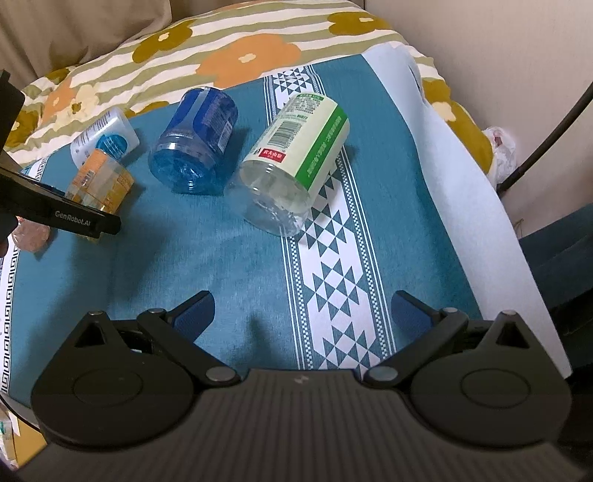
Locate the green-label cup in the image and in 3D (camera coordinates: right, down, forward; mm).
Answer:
[296,156], at (-3, -51, 184)

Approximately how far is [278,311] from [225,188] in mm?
110

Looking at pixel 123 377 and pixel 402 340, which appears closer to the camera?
pixel 123 377

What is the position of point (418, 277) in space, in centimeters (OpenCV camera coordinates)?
(9.2, 3.6, 19.9)

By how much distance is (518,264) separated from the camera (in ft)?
0.46

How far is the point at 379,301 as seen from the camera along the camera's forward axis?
19.7 cm

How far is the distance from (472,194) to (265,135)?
157 mm

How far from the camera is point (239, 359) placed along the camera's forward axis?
185 millimetres

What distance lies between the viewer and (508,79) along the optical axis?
45.9cm

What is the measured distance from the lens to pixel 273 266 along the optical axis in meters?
0.21

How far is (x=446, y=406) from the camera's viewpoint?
0.04 m

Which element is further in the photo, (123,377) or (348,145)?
(348,145)

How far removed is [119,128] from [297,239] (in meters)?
0.23

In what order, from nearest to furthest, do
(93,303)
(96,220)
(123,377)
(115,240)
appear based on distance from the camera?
(123,377) < (96,220) < (93,303) < (115,240)

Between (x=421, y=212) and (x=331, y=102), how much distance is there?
0.12 meters

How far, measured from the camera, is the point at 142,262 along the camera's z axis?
0.22m

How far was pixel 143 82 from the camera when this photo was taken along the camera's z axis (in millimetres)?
672

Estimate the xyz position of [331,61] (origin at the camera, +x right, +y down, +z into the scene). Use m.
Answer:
(0.043, -0.237, 0.333)
